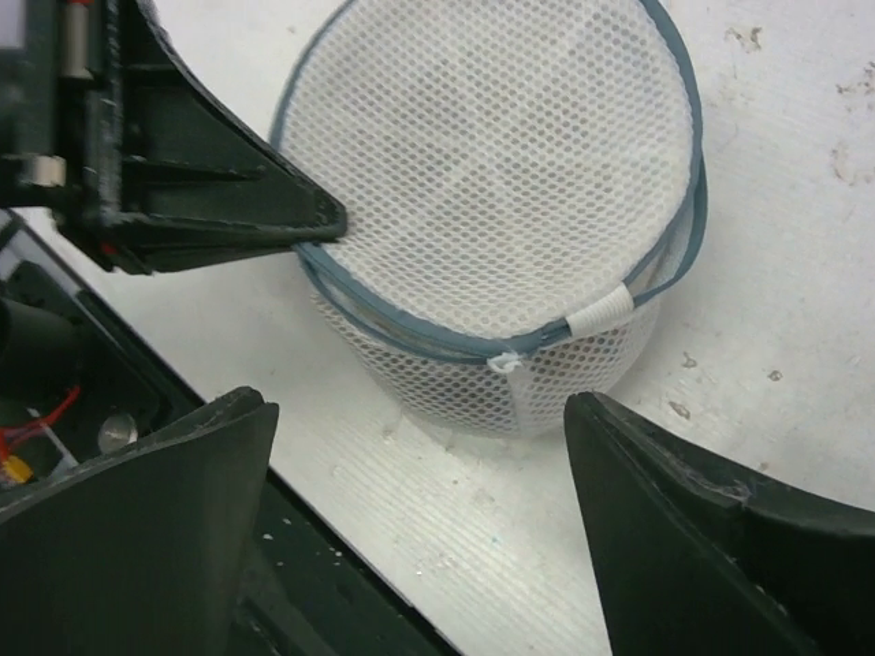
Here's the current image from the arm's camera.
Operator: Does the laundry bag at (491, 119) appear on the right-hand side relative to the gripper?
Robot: yes
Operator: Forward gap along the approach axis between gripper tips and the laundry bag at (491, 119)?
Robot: around 12.5 cm
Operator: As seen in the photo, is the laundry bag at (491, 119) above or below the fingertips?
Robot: above
